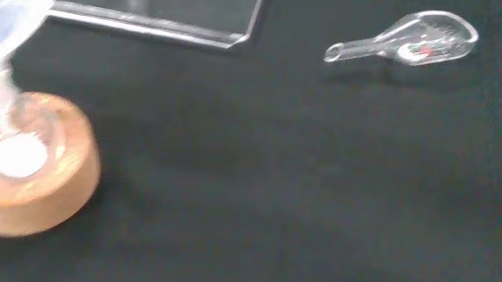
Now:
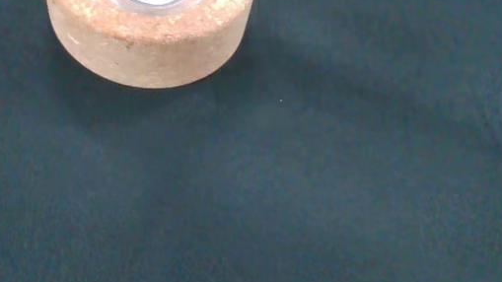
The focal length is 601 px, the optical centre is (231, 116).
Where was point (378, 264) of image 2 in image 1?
out of view
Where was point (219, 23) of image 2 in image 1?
[61, 182]
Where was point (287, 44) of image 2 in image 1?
[131, 183]
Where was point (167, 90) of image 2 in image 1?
[40, 233]
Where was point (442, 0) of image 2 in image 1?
[249, 129]
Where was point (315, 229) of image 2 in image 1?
out of view
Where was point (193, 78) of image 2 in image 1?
[59, 221]
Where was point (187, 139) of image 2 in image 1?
[54, 266]
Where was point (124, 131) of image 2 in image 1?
[8, 269]
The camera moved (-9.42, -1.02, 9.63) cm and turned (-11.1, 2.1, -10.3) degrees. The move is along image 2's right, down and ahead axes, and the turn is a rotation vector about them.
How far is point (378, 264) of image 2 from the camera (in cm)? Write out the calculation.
Same point in image 1: out of view, so can't triangulate
Depth by eye ≈ 21.1 cm
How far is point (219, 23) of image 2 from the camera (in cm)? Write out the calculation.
Same point in image 1: (61, 182)
Lens distortion: small
With the camera's turn undone = (61, 182) rotated by (11.1, -2.1, 10.3) degrees = (38, 32)
Shift in x = 38 - 219 = -181 px
Pixels from centre = 38 - 231 = -193 px
Depth = (focal length × move right - pixels from centre × move ahead) / shift = (601 × (-9.42) - (-193) × 9.63) / (-181) = (-5661.42 - (-1858.59)) / (-181) = -3802.83 / (-181) = 21.0 cm
